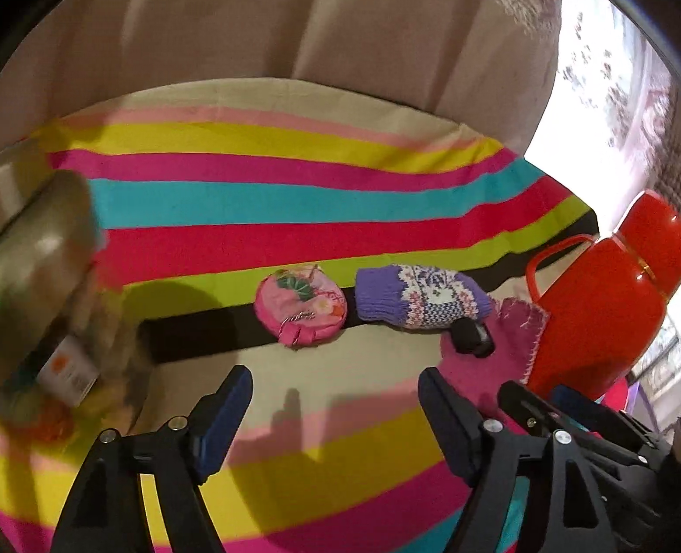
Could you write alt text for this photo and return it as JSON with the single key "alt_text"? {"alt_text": "Black gripper fingers in front of a brightly striped cloth holding a round pink item, a purple knitted item and a shiny red container."}
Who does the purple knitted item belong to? I can't tell from the photo who owns it.
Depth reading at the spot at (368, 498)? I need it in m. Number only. 0.125
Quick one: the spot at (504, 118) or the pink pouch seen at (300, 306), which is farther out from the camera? spot at (504, 118)
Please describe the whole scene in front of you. I'm looking at a surface covered with a multicoloured striped cloth, with a few small soft items near the middle and a shiny red container on the right. On the left is a shiny, see-through object with a white tag, and my black gripper fingers are in the foreground. Behind the cloth is a brownish fabric, with bright light coming through patterned curtains at the upper right.
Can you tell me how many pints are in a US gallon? There are 8 US pints in a US gallon.
